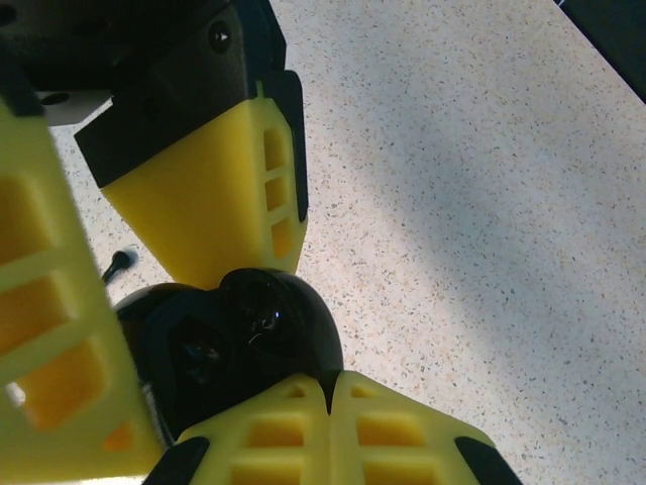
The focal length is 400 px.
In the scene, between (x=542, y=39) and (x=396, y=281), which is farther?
(x=542, y=39)

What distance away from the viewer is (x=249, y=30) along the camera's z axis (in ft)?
0.278

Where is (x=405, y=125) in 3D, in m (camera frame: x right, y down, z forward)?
(0.077, -0.116, 0.378)

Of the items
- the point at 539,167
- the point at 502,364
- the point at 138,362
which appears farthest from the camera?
the point at 539,167

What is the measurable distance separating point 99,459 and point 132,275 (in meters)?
0.285

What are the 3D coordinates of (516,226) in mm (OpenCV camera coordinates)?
(175, -18, 358)

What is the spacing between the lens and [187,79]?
3.50 inches

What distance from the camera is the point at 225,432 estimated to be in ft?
0.212

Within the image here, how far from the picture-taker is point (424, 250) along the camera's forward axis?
34.5cm

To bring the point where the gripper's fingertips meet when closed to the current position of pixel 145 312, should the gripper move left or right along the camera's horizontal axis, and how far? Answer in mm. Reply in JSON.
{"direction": "left", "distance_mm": 35}

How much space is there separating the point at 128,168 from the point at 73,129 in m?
0.309

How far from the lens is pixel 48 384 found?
0.171ft

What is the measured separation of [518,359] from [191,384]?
31.8 centimetres

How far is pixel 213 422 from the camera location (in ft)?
0.223

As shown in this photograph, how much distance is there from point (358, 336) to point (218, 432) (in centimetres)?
26.1

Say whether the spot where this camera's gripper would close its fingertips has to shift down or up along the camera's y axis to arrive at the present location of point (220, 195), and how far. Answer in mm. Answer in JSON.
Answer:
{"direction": "up", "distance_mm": 47}

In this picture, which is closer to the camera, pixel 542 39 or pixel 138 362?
pixel 138 362

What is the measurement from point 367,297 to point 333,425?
0.264 m

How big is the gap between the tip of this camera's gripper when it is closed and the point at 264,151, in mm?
61

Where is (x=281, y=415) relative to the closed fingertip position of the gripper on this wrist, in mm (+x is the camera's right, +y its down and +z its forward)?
(-9, -4, -22)

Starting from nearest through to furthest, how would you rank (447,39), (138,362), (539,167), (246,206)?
(138,362)
(246,206)
(539,167)
(447,39)

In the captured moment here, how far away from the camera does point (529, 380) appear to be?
32.1cm

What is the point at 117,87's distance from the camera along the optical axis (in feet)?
0.317

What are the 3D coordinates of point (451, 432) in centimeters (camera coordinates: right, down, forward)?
(2.1, 3.0, 6.4)

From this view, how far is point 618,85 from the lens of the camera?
416 mm

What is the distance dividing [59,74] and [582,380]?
1.287 feet

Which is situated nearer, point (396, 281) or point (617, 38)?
point (396, 281)
